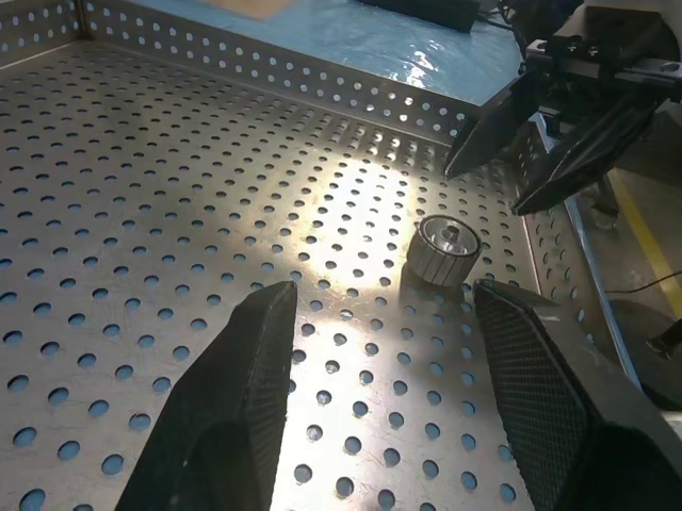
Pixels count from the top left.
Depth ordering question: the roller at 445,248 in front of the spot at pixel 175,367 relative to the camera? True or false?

False.

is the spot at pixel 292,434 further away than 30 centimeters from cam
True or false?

False.

